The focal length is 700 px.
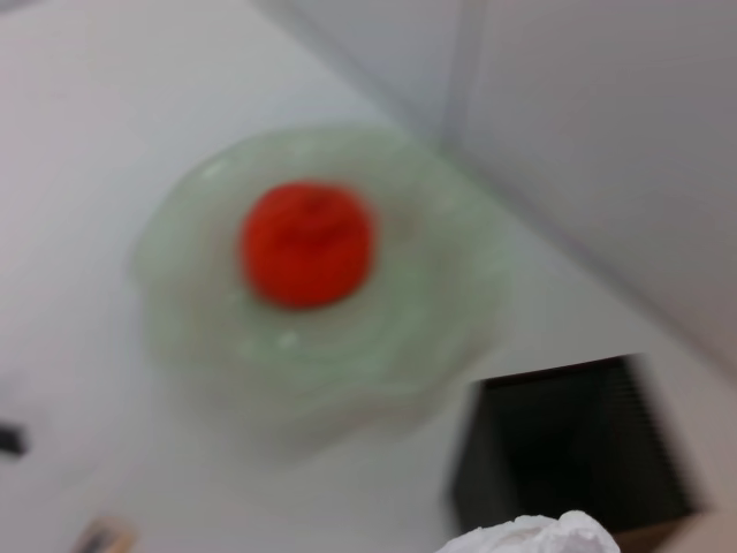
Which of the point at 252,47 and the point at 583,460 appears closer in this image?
the point at 583,460

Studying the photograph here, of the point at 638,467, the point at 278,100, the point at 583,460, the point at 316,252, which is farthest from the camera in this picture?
the point at 278,100

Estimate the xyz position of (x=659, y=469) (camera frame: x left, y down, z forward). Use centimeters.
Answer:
(-11.2, 7.6, 27.9)

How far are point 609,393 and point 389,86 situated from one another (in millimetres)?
338

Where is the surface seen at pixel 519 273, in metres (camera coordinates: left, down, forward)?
(-0.098, -0.003, 0.473)

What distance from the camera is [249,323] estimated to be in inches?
17.21

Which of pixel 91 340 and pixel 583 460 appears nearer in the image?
pixel 583 460

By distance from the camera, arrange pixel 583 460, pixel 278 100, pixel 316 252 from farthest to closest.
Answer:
pixel 278 100 → pixel 316 252 → pixel 583 460

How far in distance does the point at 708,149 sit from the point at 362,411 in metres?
0.233

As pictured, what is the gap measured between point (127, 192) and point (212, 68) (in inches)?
6.24

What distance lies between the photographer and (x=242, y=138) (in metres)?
0.556

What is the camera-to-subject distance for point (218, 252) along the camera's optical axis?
0.452 meters

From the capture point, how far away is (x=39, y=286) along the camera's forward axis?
46.1 cm

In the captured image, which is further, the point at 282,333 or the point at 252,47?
the point at 252,47

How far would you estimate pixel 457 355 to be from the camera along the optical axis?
0.430 meters

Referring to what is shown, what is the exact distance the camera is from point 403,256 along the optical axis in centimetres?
46.9

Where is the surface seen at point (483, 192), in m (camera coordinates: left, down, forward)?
(-0.081, -0.064, 0.525)

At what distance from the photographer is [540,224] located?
49.5cm

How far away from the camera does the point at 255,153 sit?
1.529 feet

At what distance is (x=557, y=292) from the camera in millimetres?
465

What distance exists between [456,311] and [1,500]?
0.277 m

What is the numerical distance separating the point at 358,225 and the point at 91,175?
22.8 centimetres

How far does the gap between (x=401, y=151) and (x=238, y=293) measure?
144 millimetres
